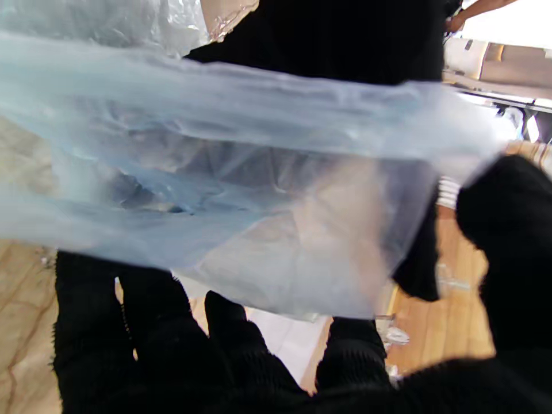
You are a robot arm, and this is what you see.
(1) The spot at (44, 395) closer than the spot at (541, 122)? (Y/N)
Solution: Y.
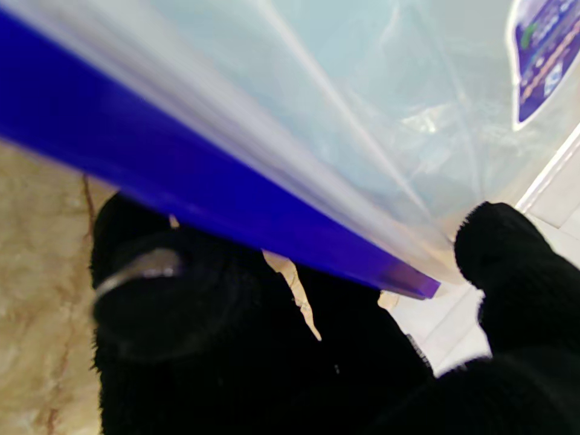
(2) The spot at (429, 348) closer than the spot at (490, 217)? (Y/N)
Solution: N.
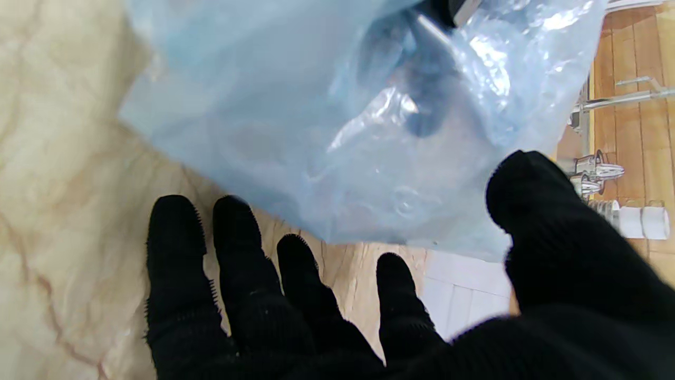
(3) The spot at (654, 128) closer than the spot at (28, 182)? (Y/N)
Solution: N.
